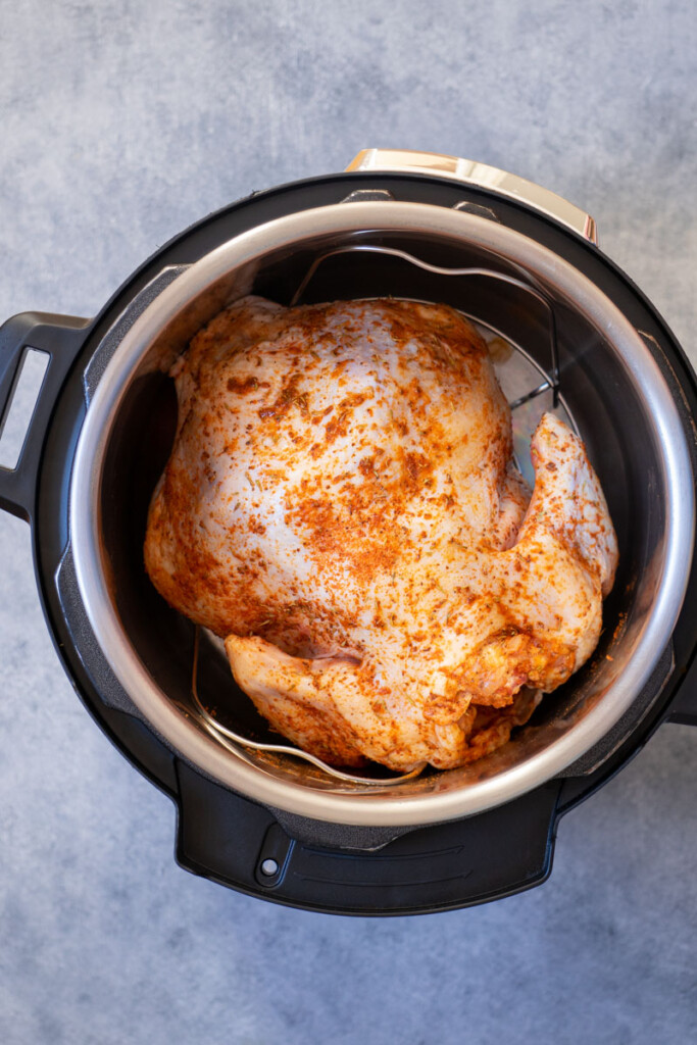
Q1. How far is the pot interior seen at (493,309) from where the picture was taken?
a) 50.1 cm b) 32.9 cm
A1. a) 50.1 cm

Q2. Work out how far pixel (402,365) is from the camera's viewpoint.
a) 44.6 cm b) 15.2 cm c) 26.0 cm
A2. a) 44.6 cm

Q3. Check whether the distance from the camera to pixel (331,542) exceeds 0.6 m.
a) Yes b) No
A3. b) No

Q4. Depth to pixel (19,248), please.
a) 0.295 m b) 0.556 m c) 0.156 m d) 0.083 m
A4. b) 0.556 m

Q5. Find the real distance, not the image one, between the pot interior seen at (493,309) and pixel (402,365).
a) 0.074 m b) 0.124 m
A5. a) 0.074 m

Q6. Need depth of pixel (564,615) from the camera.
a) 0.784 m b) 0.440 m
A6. b) 0.440 m

